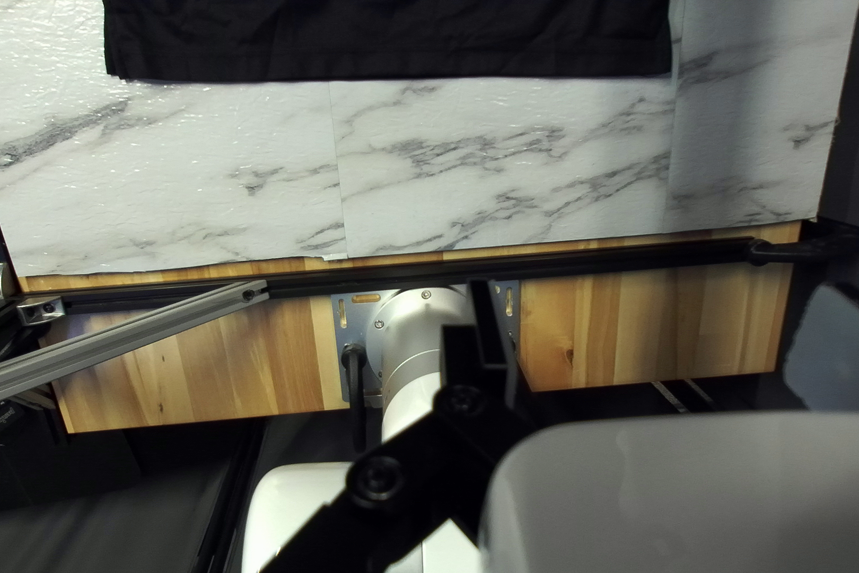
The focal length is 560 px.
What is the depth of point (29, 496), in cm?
83.2
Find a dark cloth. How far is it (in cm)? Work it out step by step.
Location: (176, 40)
Edges: (105, 40), (669, 40)
Apparent size = 669 - 105 = 564 px
True size: about 47.1 cm
Distance = focal length * true size / apparent size = 560 * 47.1 / 564 = 46.8 cm
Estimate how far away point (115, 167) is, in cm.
49.0
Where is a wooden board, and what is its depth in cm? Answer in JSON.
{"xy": [668, 323], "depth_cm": 58.5}
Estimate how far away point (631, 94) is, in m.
0.497
